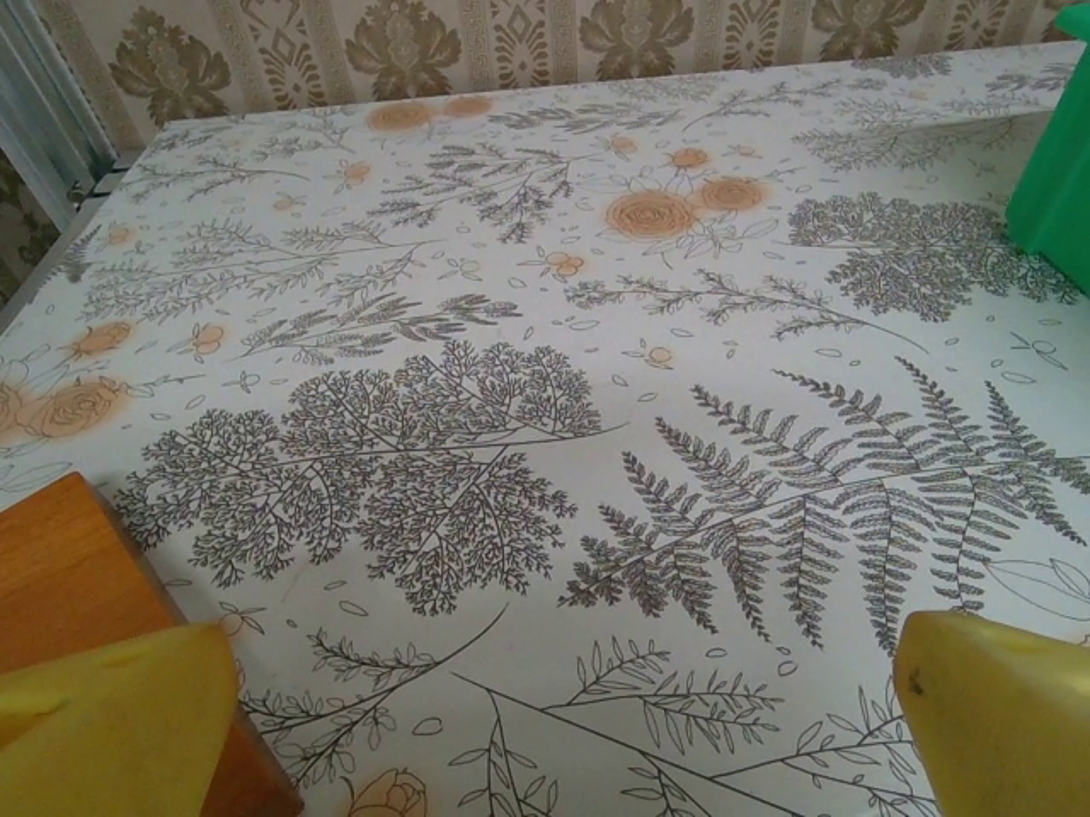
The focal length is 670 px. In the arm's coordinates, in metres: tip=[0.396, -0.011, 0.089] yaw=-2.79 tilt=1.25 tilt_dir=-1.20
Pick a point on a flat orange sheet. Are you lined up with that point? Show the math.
Flat orange sheet: pixel (50, 579)
Spot straight below the gripper: (583, 802)
Gap right in the picture ≈ -0.135 m
Gap up in the picture ≈ 0.048 m
Picture right, in the arm's axes = (cos(yaw), sin(yaw)) = (cos(-2.79), sin(-2.79)) = (-0.939, -0.344)
Picture up, in the arm's axes = (-sin(yaw), cos(yaw)) = (0.344, -0.939)
Move = gap right * picture right + gap up * picture up = -0.135 * (-0.939, -0.344) + 0.048 * (0.344, -0.939) = (0.143, 0.001) m
New position = tip + move = (0.396, -0.011) + (0.143, 0.001) = (0.539, -0.010) m
Length of the move = sqrt(0.143^2 + 0.001^2) = 0.143 m
Lined up (within 0.02 m)? 0.143 >= 0.02, so no
